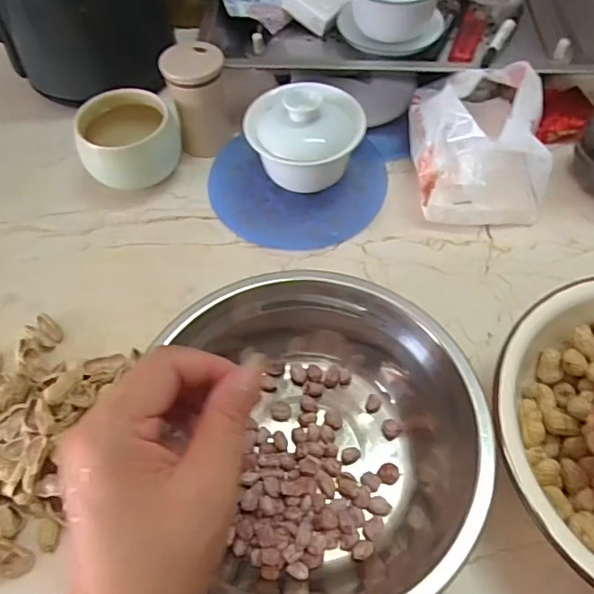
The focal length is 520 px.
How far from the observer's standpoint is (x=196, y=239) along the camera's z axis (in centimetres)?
42.8

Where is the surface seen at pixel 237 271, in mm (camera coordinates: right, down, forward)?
(-47, -20, 414)

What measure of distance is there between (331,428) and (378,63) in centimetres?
35.5

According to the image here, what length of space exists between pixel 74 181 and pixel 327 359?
29.2 cm

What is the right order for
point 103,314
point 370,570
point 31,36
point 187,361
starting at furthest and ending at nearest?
point 31,36 > point 103,314 > point 370,570 > point 187,361

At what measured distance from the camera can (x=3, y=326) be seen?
15.11 inches

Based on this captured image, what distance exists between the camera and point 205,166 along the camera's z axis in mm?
480

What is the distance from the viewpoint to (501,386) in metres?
0.286

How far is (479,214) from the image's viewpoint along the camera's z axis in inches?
16.47

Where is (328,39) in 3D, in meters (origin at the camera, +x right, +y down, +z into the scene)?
(0.031, -0.251, 0.508)

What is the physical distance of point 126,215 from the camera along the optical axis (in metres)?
0.446

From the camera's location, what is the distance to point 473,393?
0.931 ft

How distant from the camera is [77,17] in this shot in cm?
47.0

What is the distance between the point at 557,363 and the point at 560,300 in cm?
4.0

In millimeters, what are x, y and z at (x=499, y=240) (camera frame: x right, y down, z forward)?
(163, -45, 421)

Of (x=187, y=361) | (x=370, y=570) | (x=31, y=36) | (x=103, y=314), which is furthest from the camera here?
(x=31, y=36)

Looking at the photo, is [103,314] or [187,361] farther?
[103,314]

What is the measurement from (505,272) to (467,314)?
0.054m

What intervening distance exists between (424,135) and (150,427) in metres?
0.330

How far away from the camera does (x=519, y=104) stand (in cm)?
38.6

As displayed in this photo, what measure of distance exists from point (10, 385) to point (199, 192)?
0.215 m

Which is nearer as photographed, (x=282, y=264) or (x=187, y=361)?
(x=187, y=361)

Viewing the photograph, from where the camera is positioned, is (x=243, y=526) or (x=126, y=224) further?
(x=126, y=224)
